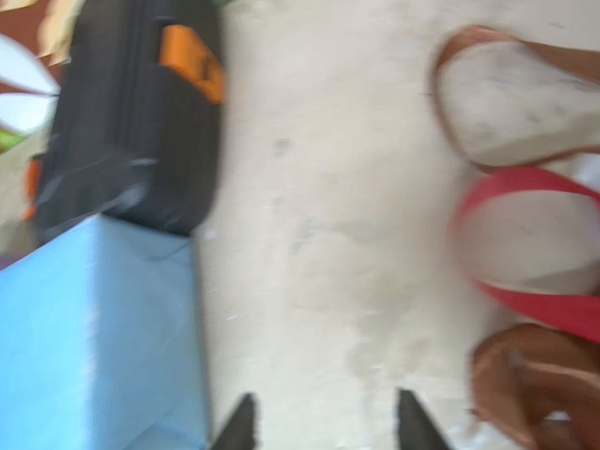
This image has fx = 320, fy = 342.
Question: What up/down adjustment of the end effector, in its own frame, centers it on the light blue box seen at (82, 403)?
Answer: 5.2cm down

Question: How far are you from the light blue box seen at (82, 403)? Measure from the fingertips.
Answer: 13.6cm

